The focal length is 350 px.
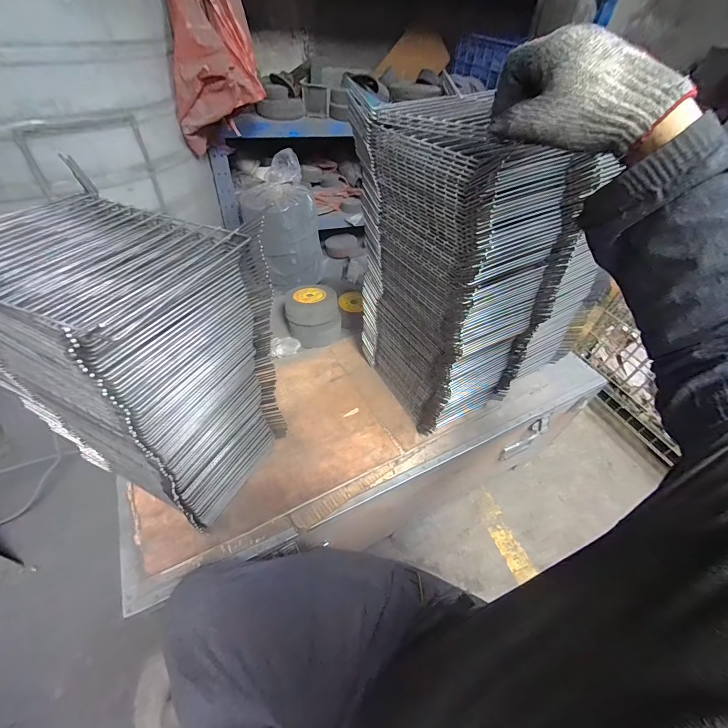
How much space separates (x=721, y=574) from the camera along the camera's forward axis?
20.3 cm

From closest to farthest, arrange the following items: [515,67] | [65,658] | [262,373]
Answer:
1. [515,67]
2. [262,373]
3. [65,658]

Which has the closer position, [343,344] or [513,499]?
[343,344]

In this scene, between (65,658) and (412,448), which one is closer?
(412,448)

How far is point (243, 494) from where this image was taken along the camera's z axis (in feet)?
2.125

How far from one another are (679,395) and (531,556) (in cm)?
96.9

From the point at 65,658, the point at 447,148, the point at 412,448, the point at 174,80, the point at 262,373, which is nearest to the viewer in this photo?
the point at 447,148

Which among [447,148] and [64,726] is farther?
[64,726]

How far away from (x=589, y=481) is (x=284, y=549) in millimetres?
1149

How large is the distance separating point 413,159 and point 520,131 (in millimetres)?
178

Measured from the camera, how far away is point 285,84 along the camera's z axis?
153.2 centimetres

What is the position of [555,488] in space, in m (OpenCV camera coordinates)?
(0.671, 0.438, 1.211)

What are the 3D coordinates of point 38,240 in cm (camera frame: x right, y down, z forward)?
(-33.2, -12.6, 35.2)

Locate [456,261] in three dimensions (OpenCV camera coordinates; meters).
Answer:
(0.132, -0.147, 0.496)

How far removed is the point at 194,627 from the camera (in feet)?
1.466

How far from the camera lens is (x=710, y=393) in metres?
0.289

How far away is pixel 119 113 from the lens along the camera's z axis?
3.484 feet

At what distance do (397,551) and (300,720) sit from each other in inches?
24.08

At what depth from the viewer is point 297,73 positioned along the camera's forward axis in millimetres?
1680

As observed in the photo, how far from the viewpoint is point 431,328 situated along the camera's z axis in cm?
61.0

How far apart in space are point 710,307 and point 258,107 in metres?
1.818

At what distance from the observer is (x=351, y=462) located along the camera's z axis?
27.79 inches

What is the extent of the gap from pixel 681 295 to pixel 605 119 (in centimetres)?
16.6
